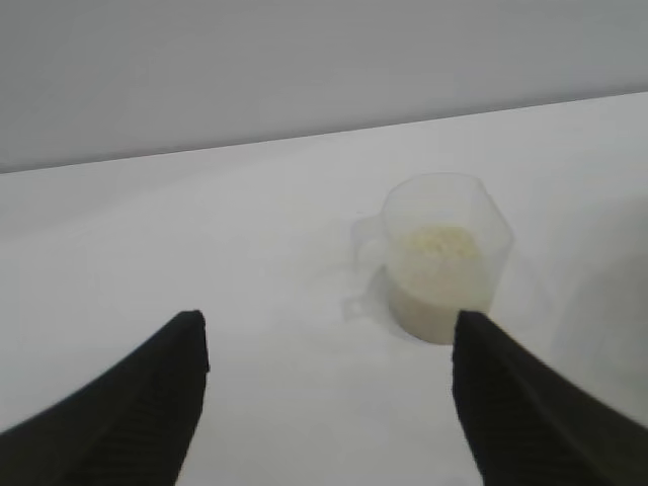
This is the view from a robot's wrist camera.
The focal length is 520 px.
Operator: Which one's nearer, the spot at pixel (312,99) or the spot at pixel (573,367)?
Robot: the spot at pixel (573,367)
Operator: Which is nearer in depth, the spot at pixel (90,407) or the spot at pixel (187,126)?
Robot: the spot at pixel (90,407)
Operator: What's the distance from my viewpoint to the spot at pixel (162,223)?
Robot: 40.9 cm
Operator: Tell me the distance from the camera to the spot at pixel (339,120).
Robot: 48.6 cm
